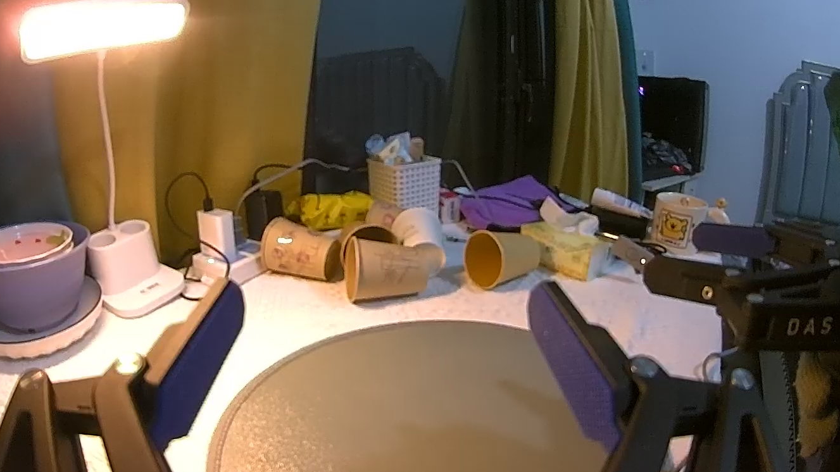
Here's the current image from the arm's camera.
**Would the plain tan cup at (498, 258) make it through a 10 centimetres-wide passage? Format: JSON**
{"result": true}

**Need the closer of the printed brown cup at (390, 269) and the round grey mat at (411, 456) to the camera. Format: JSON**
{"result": "round grey mat"}

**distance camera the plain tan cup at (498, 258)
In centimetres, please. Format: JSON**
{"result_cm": 44.3}

